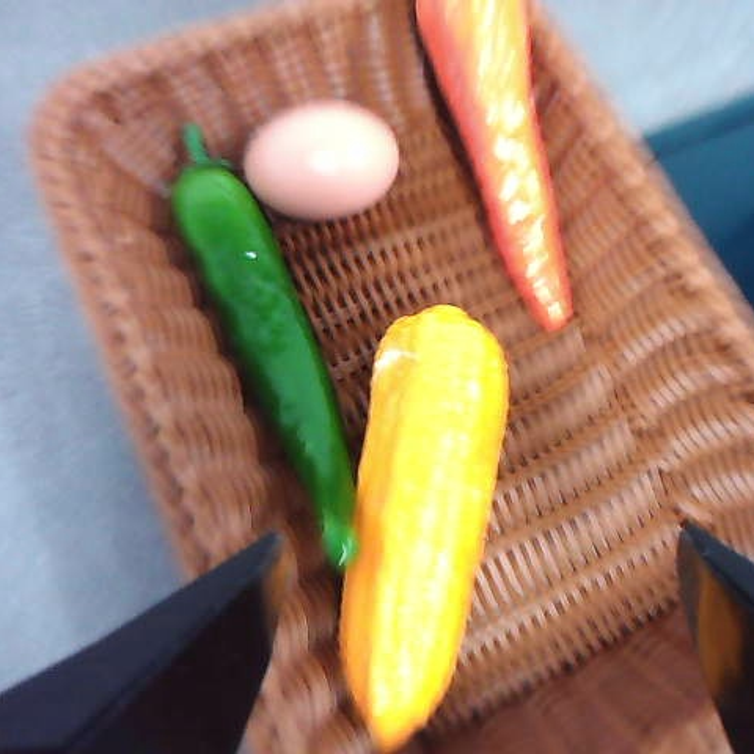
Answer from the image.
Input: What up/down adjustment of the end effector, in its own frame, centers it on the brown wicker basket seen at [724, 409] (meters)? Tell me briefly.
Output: You'd move 0.028 metres down.
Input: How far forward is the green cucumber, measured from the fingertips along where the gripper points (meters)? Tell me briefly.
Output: About 0.142 metres.
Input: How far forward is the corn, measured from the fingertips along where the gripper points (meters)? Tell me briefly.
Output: About 0.089 metres.
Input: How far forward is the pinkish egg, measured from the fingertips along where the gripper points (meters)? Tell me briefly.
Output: About 0.175 metres.
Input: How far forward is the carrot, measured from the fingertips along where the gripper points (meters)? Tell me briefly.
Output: About 0.178 metres.
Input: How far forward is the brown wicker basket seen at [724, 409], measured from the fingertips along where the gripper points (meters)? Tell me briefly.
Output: About 0.128 metres.
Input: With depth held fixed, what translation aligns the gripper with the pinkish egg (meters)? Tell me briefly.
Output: 0.062 metres left and 0.054 metres up.
